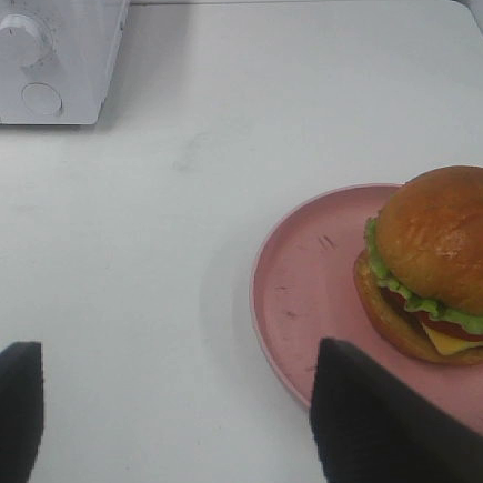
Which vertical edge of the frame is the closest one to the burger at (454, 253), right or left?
right
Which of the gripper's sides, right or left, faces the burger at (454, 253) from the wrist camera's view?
right
